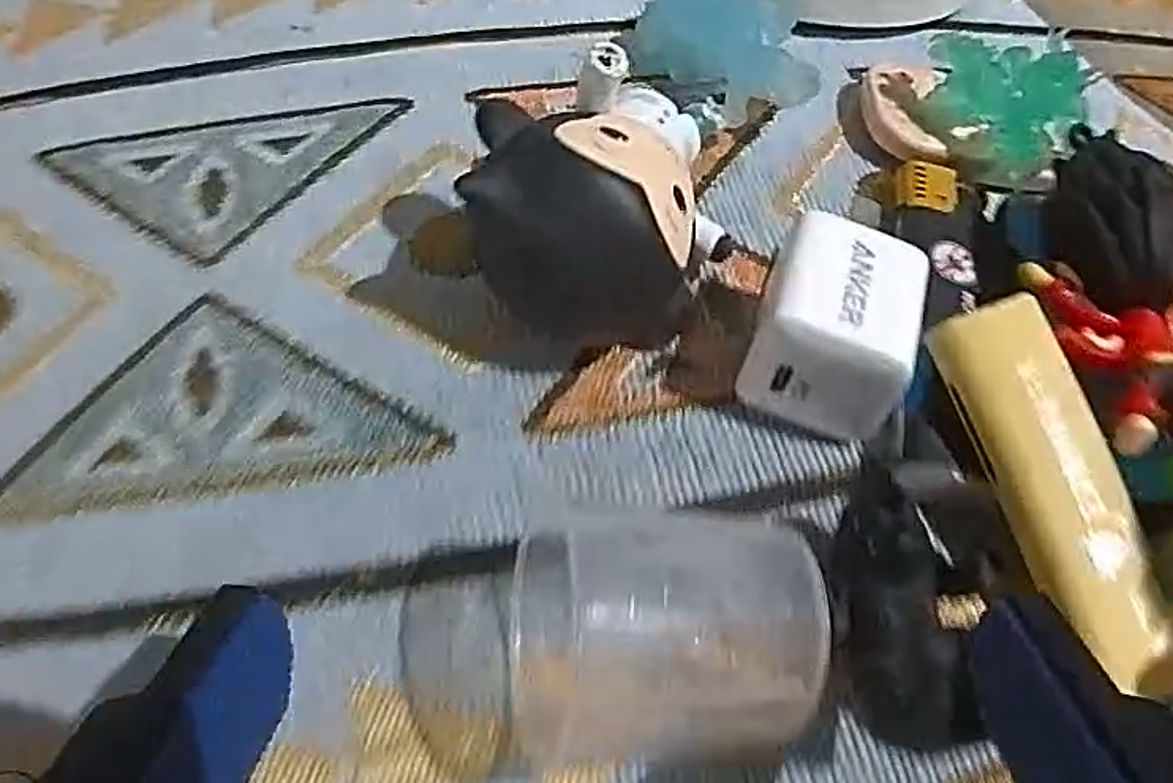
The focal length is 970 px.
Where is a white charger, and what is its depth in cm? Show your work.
Location: (841, 315)
Edges: (805, 427), (875, 230)
Span in pixels = √((875 − 805)² + (427 − 230)²) = 209 px
Real span ≈ 3.7 cm
Distance from the camera = focal length × real span ÷ span in pixels = 970 × 3.7 ÷ 209 = 17.2 cm
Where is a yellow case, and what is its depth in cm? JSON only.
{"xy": [1061, 494], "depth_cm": 15.2}
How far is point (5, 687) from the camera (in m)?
0.121
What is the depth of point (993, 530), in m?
0.161
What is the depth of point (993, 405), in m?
0.158
